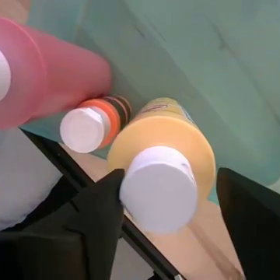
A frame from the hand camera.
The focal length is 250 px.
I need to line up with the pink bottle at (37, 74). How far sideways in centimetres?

left by 6.0

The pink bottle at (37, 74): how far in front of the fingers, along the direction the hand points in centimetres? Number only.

1.5

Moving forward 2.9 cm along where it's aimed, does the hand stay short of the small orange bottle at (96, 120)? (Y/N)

Y

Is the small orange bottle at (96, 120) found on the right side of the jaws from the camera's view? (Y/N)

N

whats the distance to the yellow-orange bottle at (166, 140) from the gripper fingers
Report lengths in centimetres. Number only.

1.9

